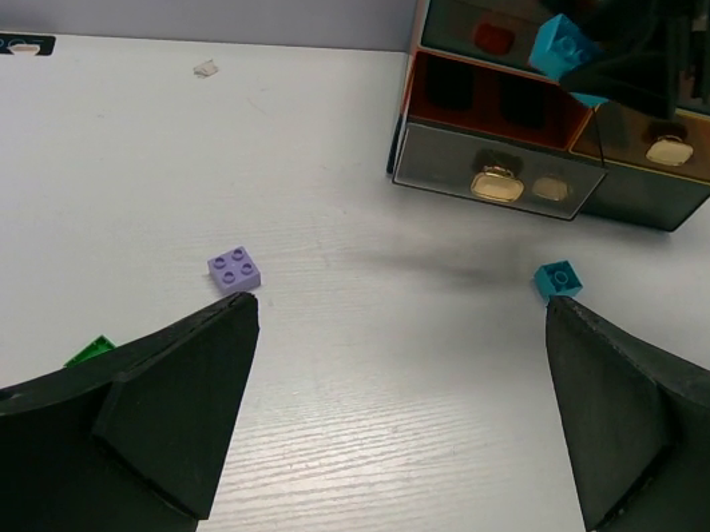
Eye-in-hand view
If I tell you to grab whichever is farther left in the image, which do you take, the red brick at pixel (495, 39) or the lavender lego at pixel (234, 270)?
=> The lavender lego
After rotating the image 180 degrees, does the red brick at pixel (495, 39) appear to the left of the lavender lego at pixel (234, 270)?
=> Yes
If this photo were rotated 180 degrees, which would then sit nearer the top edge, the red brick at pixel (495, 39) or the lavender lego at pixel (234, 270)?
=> The lavender lego
